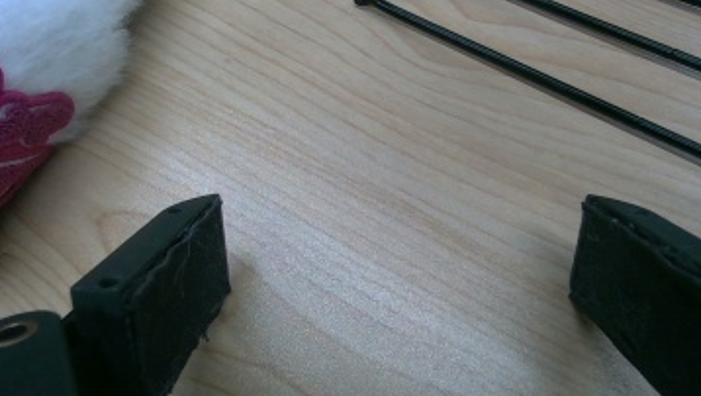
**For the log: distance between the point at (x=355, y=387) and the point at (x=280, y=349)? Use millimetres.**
Straight line: 18 mm.

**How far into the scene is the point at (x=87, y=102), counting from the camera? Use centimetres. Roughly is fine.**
It's about 13 cm away.

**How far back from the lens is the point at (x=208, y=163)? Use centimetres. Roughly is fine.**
12 cm from the camera.

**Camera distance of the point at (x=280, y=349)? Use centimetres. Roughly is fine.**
I'd estimate 10 cm.

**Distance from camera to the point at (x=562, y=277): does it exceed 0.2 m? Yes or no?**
no

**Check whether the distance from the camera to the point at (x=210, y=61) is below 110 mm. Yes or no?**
no

